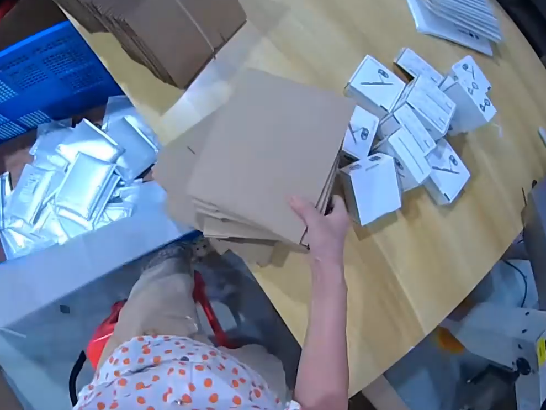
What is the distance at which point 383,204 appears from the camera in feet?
1.971

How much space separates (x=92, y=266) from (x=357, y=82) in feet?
1.932

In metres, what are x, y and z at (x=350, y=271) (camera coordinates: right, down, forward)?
(0.149, 0.122, 0.629)

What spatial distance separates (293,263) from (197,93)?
372 millimetres

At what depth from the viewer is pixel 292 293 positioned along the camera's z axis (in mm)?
597

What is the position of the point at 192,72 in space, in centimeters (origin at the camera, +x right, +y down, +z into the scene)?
(-14.8, -26.6, 62.8)

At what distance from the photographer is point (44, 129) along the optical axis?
46.47 inches

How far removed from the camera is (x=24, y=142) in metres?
1.162

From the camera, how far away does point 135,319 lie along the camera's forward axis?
1.755ft

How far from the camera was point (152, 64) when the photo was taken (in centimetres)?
58.5

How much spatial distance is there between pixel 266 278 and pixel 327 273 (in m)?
0.180

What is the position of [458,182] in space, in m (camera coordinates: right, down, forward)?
(0.395, -0.057, 0.643)

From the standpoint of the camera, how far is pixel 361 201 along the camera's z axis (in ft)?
1.916

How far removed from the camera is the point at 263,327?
1.336 metres

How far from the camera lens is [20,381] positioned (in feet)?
3.331
